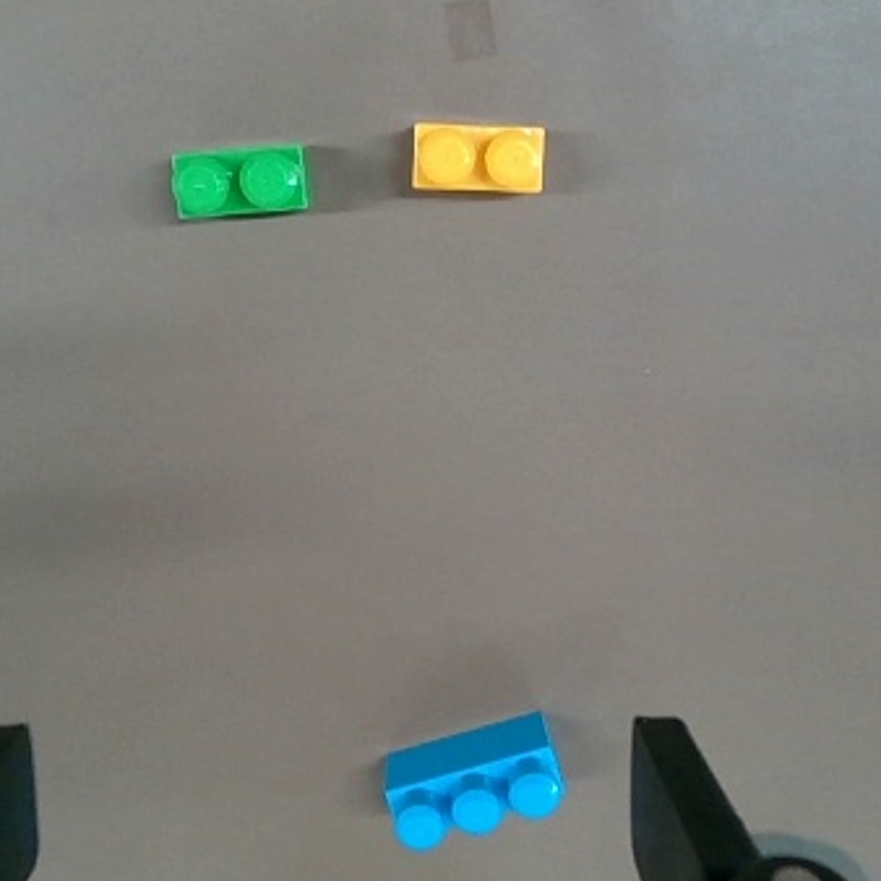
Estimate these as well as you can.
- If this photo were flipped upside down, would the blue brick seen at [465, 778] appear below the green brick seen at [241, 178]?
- no
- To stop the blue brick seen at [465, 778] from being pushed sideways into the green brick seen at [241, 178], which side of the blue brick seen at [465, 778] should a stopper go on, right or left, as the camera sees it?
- left
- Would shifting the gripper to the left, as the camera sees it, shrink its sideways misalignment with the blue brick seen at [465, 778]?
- no
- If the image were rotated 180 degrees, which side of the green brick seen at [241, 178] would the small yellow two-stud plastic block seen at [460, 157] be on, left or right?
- left
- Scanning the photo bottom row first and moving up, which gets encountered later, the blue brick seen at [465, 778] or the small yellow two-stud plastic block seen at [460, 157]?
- the small yellow two-stud plastic block
